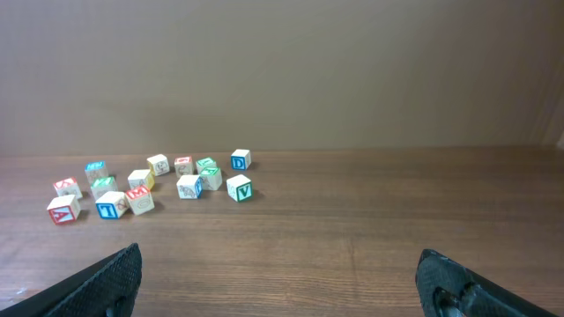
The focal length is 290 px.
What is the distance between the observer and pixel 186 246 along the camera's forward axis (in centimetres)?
37.1

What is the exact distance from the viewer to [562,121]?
22.32 inches

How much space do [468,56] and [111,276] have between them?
64.1cm

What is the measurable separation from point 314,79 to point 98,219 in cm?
44.5

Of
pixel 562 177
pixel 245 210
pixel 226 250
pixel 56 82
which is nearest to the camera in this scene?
pixel 226 250

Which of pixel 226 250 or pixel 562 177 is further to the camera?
pixel 562 177

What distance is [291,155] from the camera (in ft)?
1.994

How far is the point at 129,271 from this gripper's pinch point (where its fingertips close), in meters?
0.047

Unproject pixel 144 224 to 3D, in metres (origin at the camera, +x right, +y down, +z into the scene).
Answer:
(-0.198, 0.098, 0.418)

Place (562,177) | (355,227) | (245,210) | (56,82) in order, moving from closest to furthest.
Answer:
(355,227) < (245,210) < (562,177) < (56,82)

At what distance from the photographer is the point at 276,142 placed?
2.064 feet

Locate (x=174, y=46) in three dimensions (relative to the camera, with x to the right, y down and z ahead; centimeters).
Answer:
(-20.3, -21.5, 55.0)

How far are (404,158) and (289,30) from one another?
1.088 ft

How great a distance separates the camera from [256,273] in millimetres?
326

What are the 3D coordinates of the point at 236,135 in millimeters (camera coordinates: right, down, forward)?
(-93, -49, 626)

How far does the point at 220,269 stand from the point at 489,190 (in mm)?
427

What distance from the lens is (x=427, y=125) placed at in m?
0.591

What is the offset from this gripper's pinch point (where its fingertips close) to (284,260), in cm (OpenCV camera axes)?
(0.6, 8.8, 24.7)

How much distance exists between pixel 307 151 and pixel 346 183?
153mm

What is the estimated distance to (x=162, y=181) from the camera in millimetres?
531

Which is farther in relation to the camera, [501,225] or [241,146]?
[241,146]

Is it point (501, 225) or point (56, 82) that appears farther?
point (56, 82)

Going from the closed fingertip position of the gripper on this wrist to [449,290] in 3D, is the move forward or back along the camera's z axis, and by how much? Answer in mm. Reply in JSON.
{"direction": "back", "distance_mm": 18}

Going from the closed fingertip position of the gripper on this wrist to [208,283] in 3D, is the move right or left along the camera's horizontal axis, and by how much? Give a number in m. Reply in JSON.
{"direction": "left", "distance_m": 0.078}

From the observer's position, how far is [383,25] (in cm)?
51.4

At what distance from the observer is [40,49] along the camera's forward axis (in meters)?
0.564

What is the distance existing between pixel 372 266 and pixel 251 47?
0.429 meters
